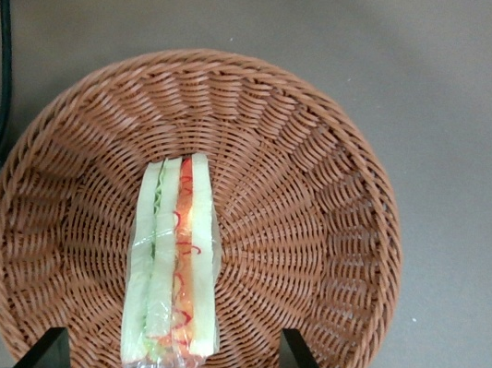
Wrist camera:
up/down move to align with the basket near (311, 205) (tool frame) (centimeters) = up by 4.2
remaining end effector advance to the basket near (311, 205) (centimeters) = 13.6
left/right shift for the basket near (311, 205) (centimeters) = right by 10.1
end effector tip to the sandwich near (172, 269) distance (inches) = 1.9
